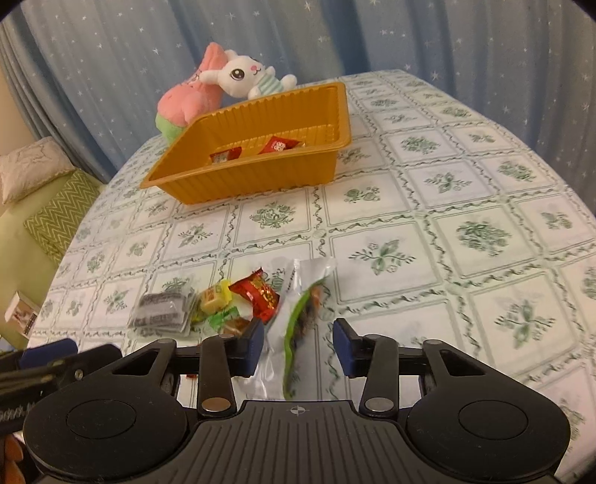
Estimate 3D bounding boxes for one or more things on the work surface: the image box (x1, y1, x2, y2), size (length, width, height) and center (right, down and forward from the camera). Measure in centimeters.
1. clear plastic snack package: [128, 283, 196, 336], [7.3, 4.1, 2.5], [-12.1, 6.5, 22.7] cm

